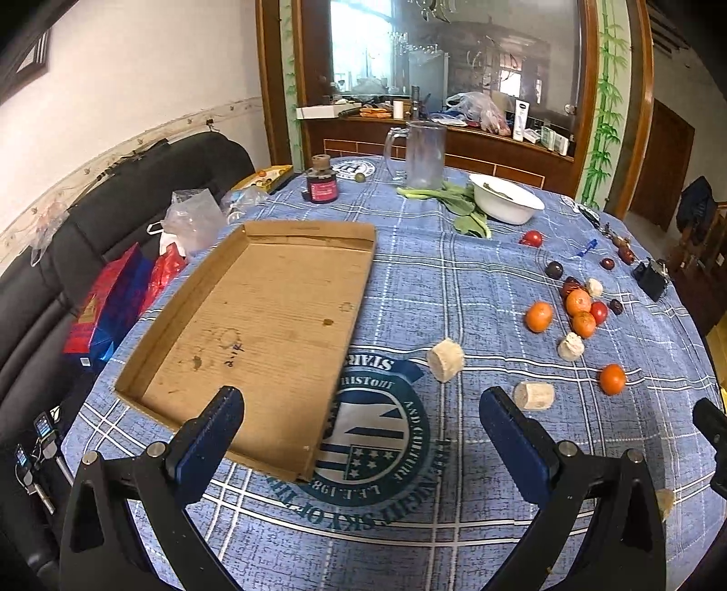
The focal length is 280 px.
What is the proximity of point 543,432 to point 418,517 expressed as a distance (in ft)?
0.445

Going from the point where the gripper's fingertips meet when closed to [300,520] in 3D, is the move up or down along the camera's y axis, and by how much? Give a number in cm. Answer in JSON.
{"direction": "down", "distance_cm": 11.5}

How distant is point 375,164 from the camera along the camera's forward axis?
0.644m

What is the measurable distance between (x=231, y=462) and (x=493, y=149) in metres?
1.116

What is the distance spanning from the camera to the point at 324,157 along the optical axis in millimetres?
447

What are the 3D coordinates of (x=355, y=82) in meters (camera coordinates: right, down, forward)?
(-0.034, -1.121, 1.071)

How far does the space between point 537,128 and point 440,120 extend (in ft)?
1.427

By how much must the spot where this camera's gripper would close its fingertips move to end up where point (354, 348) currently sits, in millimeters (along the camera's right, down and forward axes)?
(-7, 6, 130)

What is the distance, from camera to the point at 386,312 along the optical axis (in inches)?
11.59

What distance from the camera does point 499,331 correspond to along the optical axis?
0.271 meters

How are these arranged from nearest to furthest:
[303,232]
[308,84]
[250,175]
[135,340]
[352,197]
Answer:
[135,340], [303,232], [352,197], [308,84], [250,175]

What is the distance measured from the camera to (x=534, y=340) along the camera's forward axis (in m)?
0.259

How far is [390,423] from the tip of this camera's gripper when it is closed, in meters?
0.097

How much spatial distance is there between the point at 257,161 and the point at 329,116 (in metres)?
0.638

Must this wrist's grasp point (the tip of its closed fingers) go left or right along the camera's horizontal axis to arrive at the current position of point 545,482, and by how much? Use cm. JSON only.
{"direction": "right", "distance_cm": 5.0}

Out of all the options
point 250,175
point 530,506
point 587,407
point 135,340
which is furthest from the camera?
point 250,175

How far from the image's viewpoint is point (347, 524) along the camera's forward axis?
14.8cm

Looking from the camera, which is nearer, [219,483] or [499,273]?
[219,483]

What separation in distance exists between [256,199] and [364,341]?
933 millimetres

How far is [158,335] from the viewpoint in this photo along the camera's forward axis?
0.240 metres

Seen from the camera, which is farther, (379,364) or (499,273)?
(499,273)

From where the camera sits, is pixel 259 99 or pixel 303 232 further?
pixel 259 99

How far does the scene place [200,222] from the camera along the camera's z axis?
27.08 inches

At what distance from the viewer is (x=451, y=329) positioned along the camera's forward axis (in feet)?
0.889

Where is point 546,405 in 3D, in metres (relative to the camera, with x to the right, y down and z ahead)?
(0.155, 0.084, 0.187)

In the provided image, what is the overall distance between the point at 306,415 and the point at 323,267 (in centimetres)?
19.3

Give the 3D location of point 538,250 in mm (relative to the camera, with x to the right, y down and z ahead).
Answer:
(271, -84, 363)
